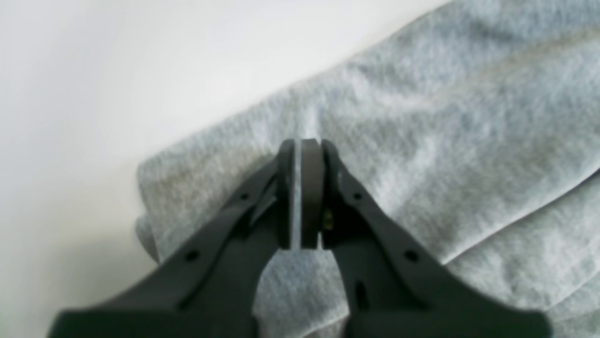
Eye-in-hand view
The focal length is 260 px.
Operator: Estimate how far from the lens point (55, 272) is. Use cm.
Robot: About 16.2 centimetres
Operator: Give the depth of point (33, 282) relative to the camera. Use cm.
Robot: About 16.5 centimetres
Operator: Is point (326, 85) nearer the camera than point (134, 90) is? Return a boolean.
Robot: True
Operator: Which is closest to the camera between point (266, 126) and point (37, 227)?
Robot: Point (266, 126)
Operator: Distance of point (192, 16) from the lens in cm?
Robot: About 14.0 centimetres
